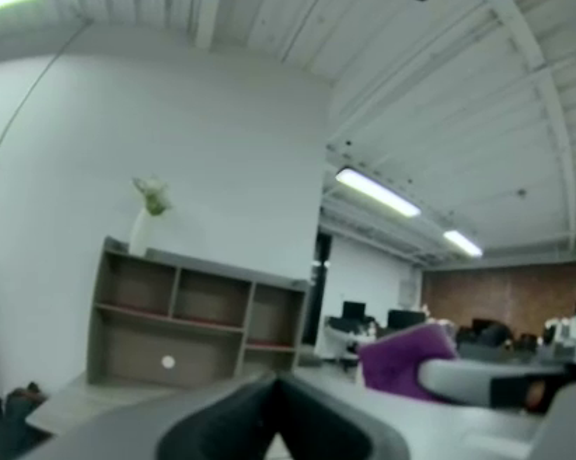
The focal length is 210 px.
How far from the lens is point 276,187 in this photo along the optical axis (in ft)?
3.81

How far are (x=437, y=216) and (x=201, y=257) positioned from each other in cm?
380.7

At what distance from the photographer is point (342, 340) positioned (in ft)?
10.99

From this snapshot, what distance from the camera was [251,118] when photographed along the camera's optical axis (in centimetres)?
121.0

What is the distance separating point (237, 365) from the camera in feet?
2.40

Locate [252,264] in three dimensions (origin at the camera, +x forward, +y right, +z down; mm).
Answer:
(1000, -170, 165)

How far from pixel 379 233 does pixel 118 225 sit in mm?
4530

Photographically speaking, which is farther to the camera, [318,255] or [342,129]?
[318,255]

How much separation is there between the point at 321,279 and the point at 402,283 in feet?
7.98

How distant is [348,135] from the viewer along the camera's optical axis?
7.157ft

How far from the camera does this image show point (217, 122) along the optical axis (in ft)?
3.65

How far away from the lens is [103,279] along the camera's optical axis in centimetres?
63.7

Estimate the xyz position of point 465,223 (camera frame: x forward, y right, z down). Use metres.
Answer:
(3.217, 3.160, -0.232)

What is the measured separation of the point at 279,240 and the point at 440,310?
562.0cm

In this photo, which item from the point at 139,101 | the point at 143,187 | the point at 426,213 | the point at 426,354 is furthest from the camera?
the point at 426,213

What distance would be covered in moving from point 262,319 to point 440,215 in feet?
11.85

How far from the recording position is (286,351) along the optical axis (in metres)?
0.88

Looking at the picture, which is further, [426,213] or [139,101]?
[426,213]

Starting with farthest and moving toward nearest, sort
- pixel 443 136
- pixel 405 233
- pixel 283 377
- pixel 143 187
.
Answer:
pixel 405 233, pixel 443 136, pixel 143 187, pixel 283 377

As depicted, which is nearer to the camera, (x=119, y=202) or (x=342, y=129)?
(x=119, y=202)

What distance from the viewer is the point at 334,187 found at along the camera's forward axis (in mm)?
3029

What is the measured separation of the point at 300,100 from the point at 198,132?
773 mm

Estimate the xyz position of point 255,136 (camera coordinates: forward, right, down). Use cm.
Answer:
(118.8, -17.8, -53.9)
